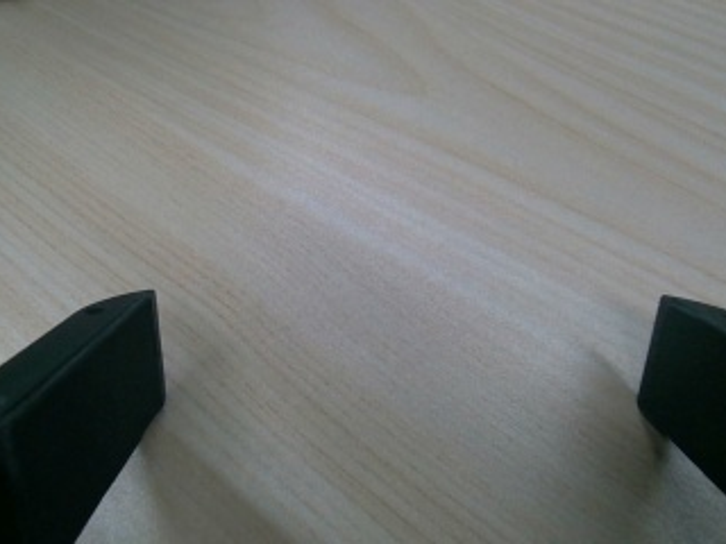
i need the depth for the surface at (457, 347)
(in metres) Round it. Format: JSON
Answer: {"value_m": 0.10}
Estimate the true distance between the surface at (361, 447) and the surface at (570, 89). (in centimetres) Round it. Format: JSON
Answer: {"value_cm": 11}
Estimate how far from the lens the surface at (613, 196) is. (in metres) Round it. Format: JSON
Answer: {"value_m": 0.12}
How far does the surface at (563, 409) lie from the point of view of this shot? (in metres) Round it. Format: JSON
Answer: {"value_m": 0.10}
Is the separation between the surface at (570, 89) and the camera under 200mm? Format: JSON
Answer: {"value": true}
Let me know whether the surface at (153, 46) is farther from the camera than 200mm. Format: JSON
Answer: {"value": false}
